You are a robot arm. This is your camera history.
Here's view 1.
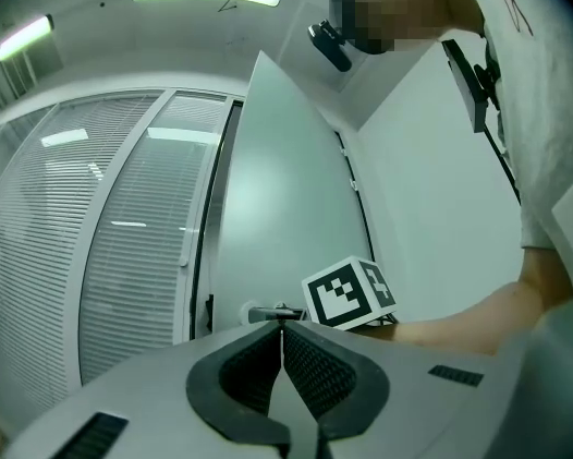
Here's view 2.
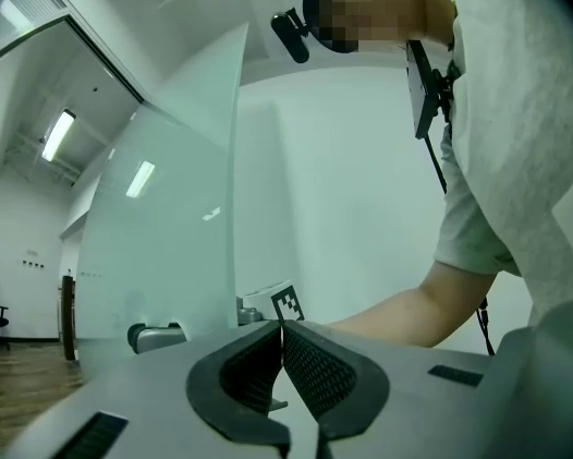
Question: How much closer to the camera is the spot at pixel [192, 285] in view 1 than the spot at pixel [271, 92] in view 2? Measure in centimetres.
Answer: 40.1 centimeters.

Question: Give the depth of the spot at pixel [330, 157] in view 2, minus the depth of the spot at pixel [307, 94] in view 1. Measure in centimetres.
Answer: -78.6 centimeters.

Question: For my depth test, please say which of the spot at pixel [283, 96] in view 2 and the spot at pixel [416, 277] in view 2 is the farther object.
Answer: The spot at pixel [283, 96] in view 2.

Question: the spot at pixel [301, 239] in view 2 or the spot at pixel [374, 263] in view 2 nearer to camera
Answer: The spot at pixel [374, 263] in view 2.

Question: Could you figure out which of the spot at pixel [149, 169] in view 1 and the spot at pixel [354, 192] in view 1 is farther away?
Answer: The spot at pixel [354, 192] in view 1.

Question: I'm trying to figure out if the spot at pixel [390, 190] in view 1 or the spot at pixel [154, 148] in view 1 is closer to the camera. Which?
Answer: The spot at pixel [154, 148] in view 1.

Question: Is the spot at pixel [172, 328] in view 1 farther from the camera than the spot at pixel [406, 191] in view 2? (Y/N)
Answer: N.

